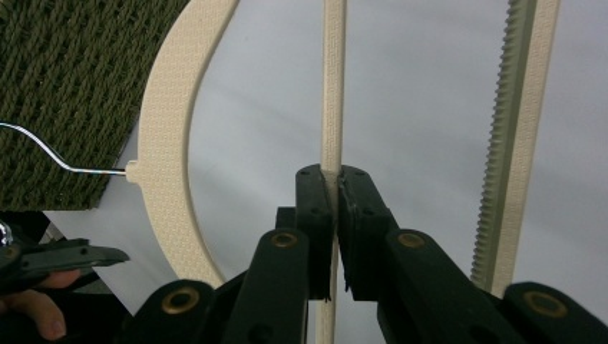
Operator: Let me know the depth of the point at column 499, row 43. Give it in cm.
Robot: approx. 18 cm
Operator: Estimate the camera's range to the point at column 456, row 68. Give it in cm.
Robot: approx. 19 cm
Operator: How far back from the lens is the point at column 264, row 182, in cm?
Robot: approx. 24 cm
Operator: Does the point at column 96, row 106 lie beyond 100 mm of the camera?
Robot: yes
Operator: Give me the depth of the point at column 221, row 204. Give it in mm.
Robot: approx. 254 mm
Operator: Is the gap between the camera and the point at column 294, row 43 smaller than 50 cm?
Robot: yes
